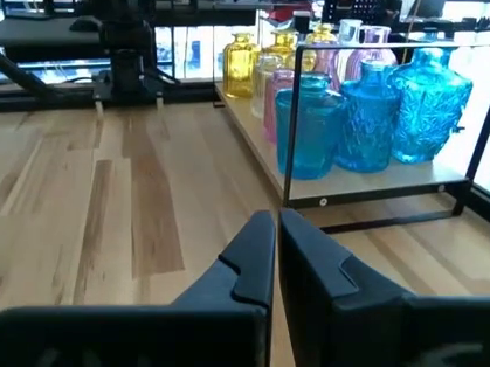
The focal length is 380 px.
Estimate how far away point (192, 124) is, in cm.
63.1
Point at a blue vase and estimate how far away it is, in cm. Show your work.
Location: (373, 99)
Edges: (364, 172), (373, 61)
Apparent size = sqrt((373 - 364)^2 + (172 - 61)^2) = 111 px
True size: about 11.2 cm
Distance from the camera = focal length * true size / apparent size = 380 * 11.2 / 111 = 38.3 cm
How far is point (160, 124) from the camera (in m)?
0.626
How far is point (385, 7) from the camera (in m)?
2.397
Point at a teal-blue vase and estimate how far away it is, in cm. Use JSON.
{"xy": [435, 89], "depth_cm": 36.9}
